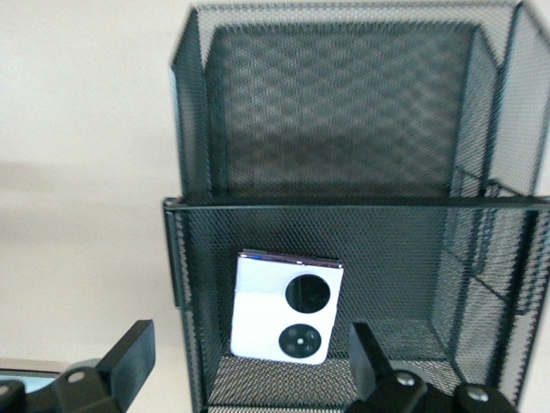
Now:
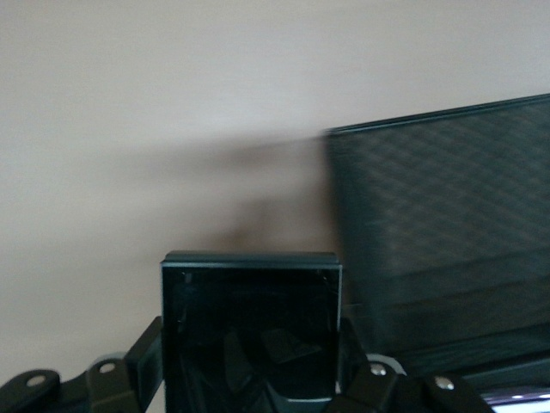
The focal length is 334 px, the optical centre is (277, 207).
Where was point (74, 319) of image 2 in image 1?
out of view
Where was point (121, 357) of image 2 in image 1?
on the gripper
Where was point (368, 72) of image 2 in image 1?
out of view
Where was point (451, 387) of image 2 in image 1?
on the gripper
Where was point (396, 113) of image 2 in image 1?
[284, 18]
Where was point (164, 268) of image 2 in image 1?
moved
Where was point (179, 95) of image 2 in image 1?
out of view
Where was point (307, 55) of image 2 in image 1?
out of view
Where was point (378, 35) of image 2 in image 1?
out of view
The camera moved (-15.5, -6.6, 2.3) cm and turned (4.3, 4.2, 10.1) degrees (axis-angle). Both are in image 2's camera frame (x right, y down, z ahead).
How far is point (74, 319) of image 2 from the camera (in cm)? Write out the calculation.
Match in image 1: out of view, so can't triangulate
Depth by eye ≈ 31.8 cm
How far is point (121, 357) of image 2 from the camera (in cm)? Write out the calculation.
Match in image 1: it moves with the camera, so can't triangulate
Depth by eye ≈ 11.7 cm
